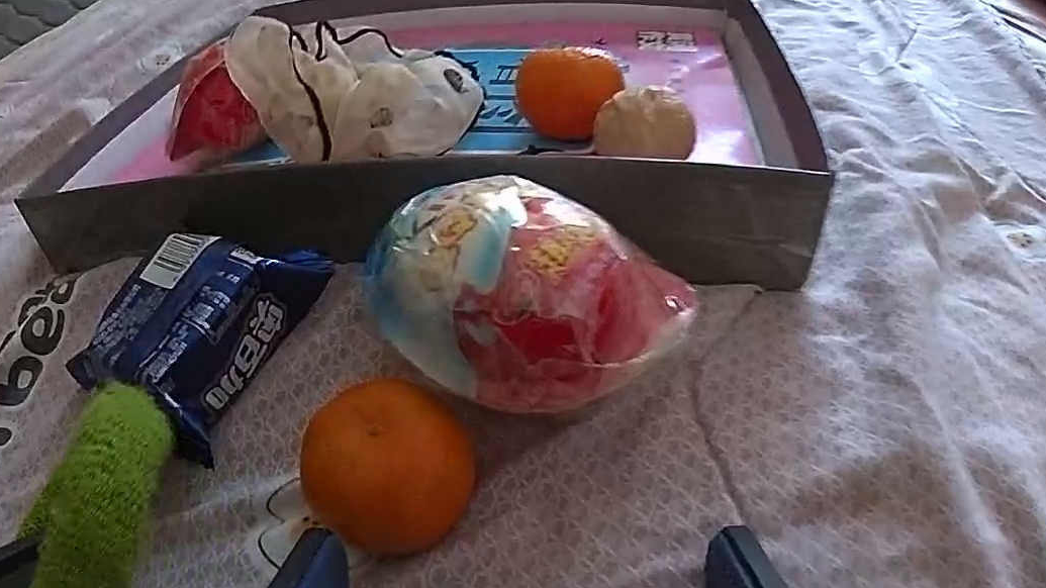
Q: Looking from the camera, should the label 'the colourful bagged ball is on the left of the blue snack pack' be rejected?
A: yes
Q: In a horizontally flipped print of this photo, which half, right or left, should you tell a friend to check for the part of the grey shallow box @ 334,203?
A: right
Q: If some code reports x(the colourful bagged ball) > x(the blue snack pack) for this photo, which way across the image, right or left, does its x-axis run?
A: right
